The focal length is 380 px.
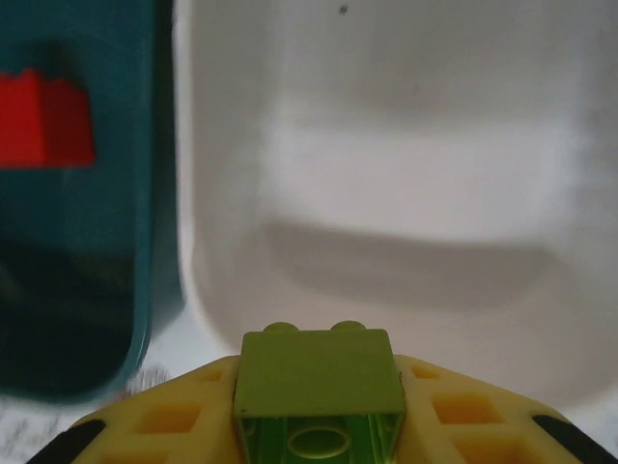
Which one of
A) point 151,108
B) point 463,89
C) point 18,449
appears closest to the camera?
point 151,108

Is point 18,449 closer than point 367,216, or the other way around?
point 367,216

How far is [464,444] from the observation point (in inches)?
2.25

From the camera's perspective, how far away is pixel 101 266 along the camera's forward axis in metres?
0.215

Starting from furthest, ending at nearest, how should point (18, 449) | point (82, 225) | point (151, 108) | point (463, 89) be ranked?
point (18, 449) > point (82, 225) > point (463, 89) > point (151, 108)

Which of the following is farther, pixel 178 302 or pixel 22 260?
pixel 22 260

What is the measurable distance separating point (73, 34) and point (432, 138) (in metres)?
0.192

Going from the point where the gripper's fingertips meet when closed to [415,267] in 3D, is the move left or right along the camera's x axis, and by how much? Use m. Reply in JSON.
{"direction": "right", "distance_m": 0.049}

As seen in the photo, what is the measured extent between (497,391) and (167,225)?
12.4cm

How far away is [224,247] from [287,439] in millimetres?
90

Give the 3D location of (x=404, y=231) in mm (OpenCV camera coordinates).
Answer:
(44, 0, 181)

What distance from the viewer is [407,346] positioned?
0.634ft

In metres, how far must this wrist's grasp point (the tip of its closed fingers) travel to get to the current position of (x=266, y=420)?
0.023

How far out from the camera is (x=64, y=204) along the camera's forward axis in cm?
21.4

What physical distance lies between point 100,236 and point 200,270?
0.112m

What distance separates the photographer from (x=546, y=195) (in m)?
0.166

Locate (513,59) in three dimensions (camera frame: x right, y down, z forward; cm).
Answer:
(8.7, -7.4, 16.1)

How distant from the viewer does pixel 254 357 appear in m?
0.075

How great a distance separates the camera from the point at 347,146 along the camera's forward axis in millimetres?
179

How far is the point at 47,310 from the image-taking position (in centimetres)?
22.1

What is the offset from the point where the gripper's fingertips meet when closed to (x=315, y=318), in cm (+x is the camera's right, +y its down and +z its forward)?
(0.1, 1.0, 10.6)

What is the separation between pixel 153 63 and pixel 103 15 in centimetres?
10.1

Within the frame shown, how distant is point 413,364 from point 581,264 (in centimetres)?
13.3

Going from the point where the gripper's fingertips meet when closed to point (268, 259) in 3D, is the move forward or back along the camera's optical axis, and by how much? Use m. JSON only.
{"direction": "forward", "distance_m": 0.094}

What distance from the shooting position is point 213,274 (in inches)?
5.52

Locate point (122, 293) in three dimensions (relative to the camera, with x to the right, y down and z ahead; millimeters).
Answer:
(-109, 35, 215)
